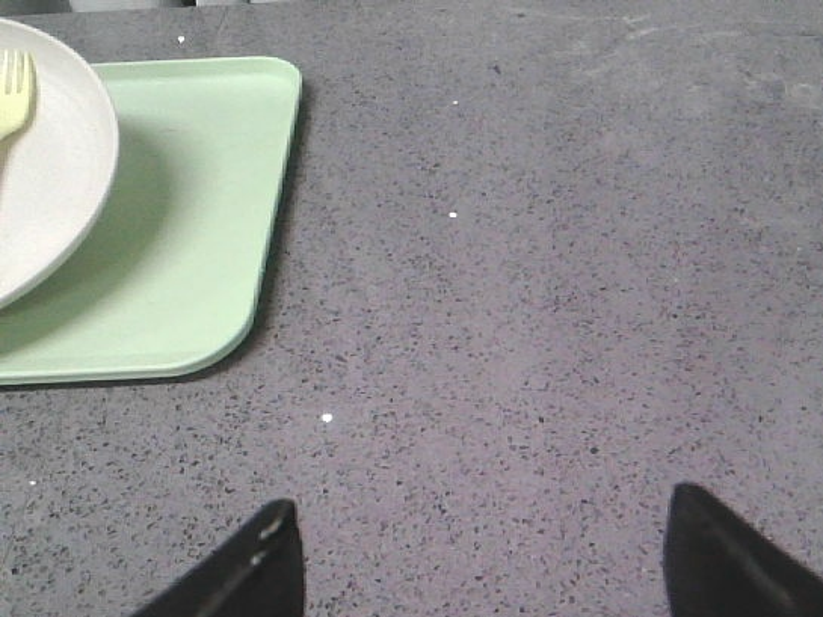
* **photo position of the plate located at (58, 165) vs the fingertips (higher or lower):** higher
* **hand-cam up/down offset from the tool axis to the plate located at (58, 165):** 1.5 cm up
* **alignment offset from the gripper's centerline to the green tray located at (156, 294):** 16.6 cm left, then 3.7 cm down
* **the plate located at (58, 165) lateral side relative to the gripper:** left
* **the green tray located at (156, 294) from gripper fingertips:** 31.1 cm
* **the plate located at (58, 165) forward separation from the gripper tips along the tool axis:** 34.6 cm
